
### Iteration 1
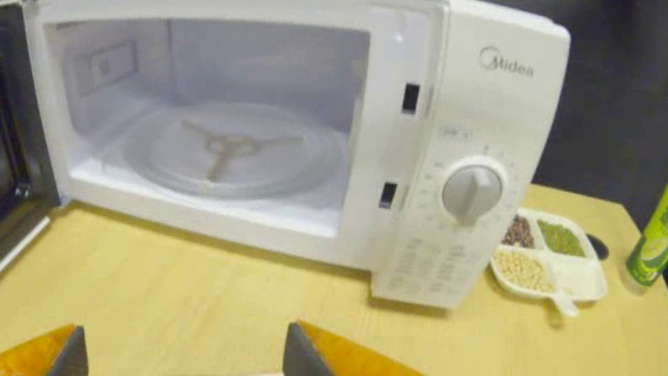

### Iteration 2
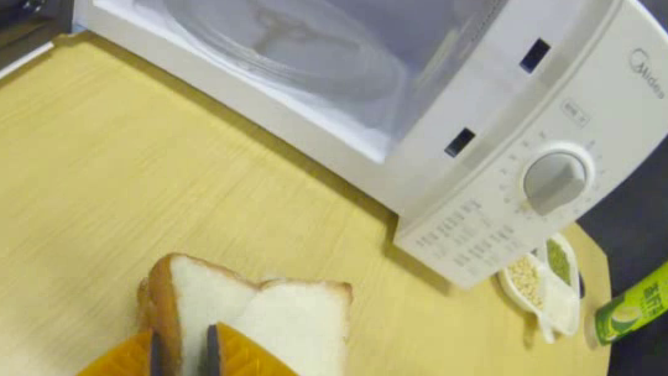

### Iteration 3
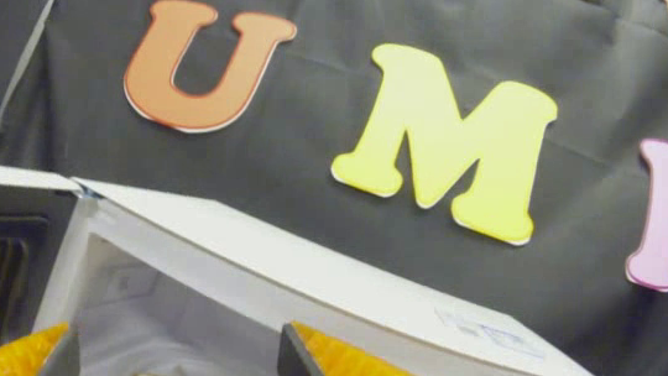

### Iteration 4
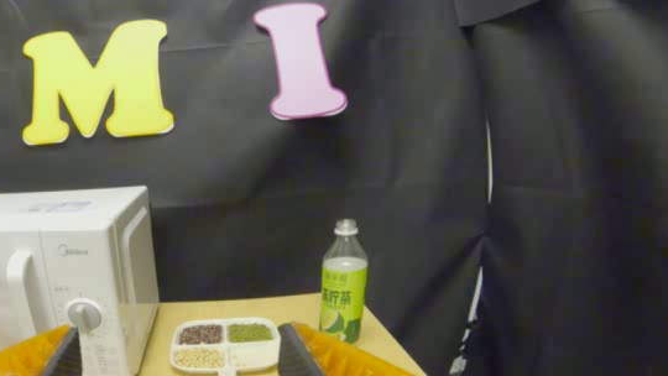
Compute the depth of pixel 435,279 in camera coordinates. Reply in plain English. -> It's about 88.8 centimetres away.
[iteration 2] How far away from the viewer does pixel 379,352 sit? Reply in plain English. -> Its depth is about 23.0 centimetres.
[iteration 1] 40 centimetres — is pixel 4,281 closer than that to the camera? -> Yep
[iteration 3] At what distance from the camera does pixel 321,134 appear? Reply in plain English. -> Close to 62.0 centimetres.
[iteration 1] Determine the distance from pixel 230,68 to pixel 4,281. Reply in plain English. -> ~41.4 centimetres
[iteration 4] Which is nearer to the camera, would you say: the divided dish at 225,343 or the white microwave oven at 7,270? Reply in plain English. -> That would be the white microwave oven.
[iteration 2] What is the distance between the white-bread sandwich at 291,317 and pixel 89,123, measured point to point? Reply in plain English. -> Somewhere around 19.6 centimetres.
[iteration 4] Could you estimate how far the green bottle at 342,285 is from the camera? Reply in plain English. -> It's about 50.3 centimetres away.
